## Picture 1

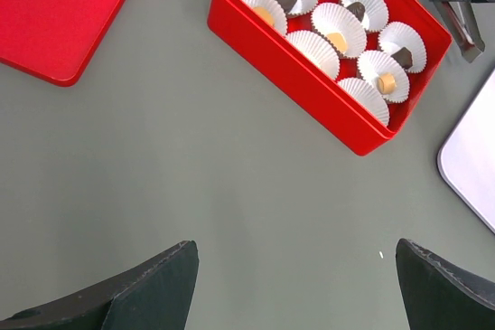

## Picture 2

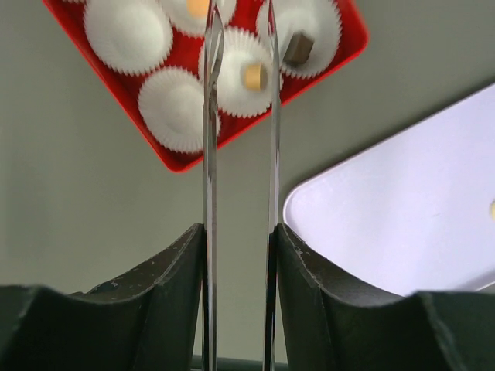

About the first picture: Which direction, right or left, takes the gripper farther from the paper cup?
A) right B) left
B)
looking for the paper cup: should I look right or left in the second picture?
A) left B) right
A)
